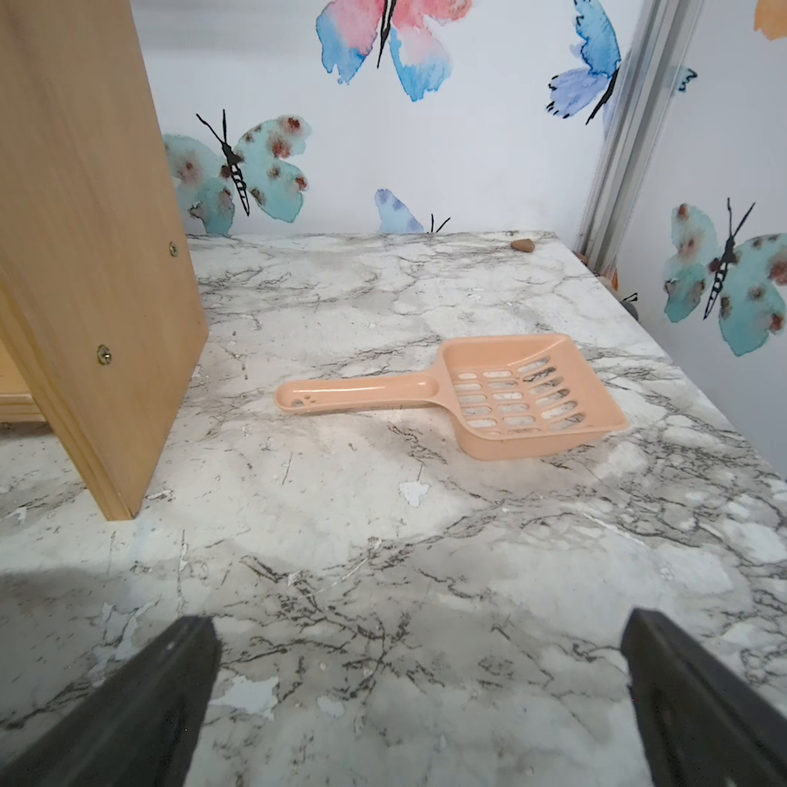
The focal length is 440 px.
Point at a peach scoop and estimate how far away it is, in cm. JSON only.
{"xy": [517, 395], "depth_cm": 28.0}
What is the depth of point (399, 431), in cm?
26.2
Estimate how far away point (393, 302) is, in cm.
37.2
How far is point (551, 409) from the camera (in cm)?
26.8
